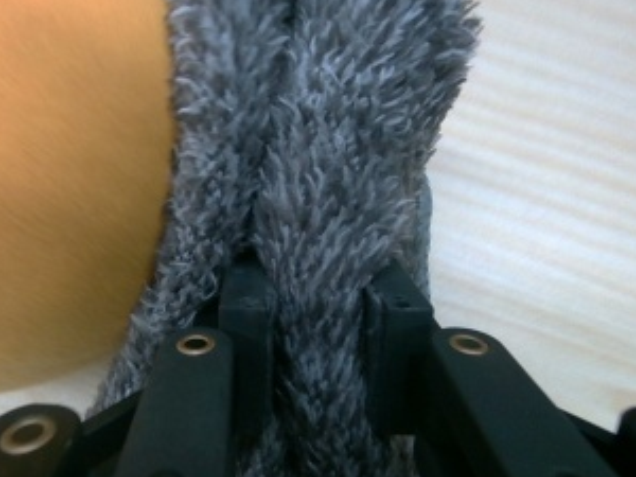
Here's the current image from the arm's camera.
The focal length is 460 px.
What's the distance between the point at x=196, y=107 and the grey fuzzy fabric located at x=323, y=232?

It comes to 2.9 cm.

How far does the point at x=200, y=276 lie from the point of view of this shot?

7.8 cm, roughly.

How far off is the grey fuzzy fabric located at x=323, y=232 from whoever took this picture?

Maybe 7.6 cm.

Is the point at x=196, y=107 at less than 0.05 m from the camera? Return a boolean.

false

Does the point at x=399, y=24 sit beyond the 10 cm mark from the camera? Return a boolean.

false

